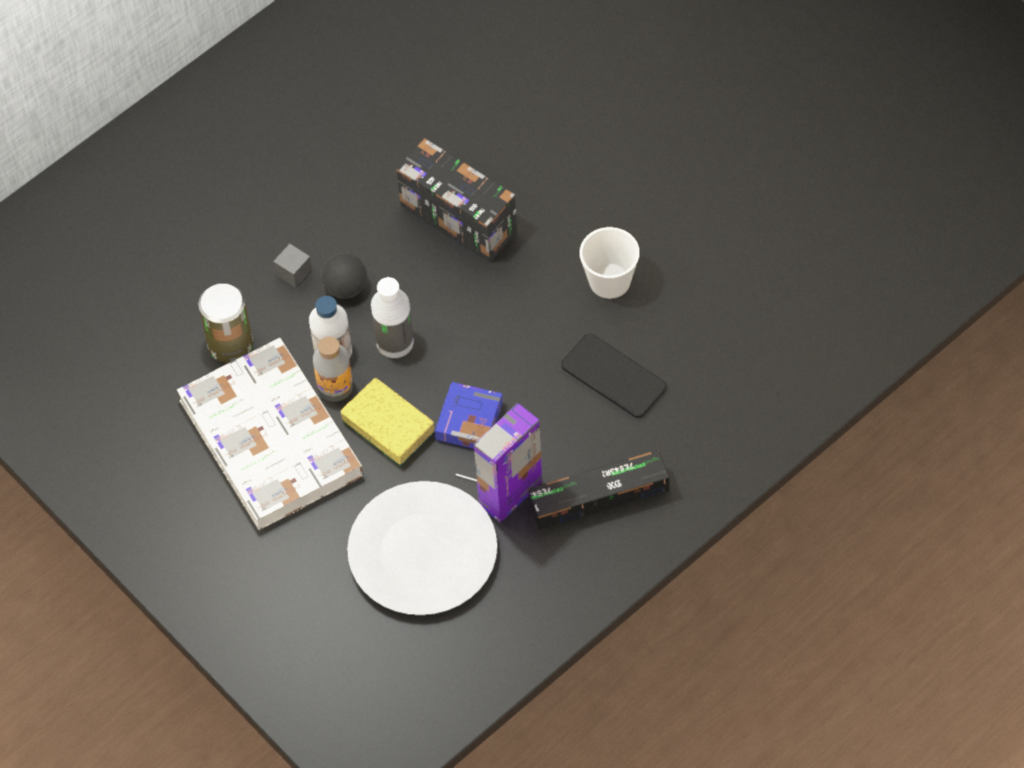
Question: Tell me the distance from the viewpoint to the bottle at pixel x=329, y=323.
Answer: 15.0 feet

Question: Quick one: depth of the box at pixel x=508, y=462?
Answer: 14.5 feet

Question: Work out how far the can at pixel x=225, y=322 is from the camera's viewpoint.
Answer: 15.0 feet

